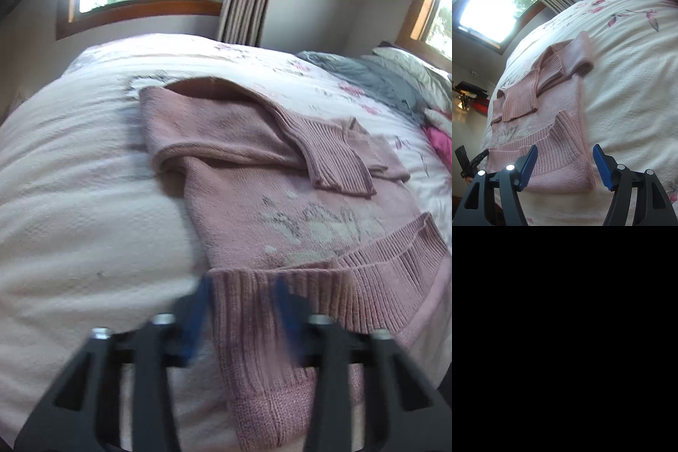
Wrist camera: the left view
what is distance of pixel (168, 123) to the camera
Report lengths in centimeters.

22.2 cm.

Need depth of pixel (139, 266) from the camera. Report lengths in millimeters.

136 mm.

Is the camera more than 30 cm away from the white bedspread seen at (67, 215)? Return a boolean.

False

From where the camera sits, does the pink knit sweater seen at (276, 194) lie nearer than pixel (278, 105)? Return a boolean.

True

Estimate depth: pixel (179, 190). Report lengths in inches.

7.2 in.

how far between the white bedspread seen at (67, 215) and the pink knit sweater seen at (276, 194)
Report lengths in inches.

7.6 in.

